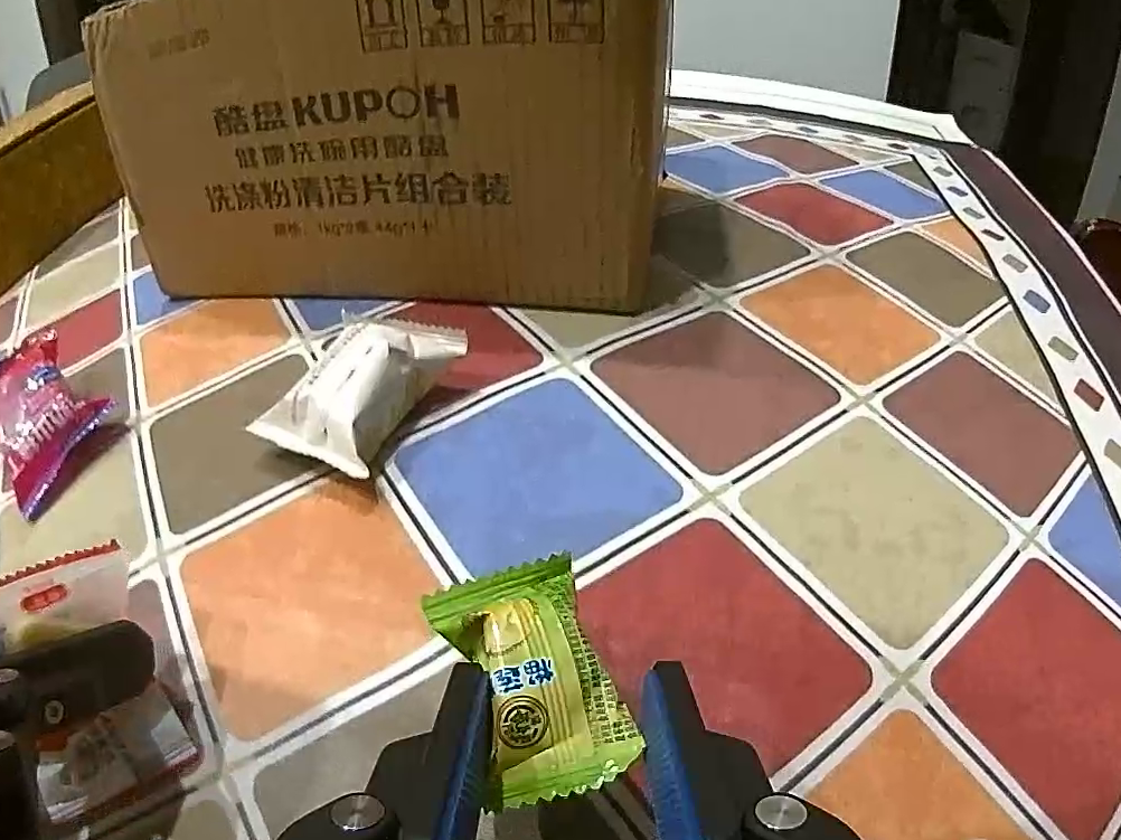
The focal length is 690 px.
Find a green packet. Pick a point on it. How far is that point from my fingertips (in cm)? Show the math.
Where the fingertips would meet: pixel (571, 686), depth ≈ 12.9 cm
Green packet: pixel (565, 733), depth ≈ 11.2 cm
Forward = object depth − fingertip depth = 11.2 − 12.9 = -1.7 cm
Right of the fingertips ≈ -0.1 cm
Down from the fingertips ≈ 0.4 cm
Distance = √(forward² + right² + down²) = √((-1.7)² + (-0.1)² + 0.4²) = 1.7 cm
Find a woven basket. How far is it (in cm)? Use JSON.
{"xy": [55, 177], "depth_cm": 35.4}
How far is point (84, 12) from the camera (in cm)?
124.9
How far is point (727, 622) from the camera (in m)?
0.169
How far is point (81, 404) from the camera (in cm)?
21.2
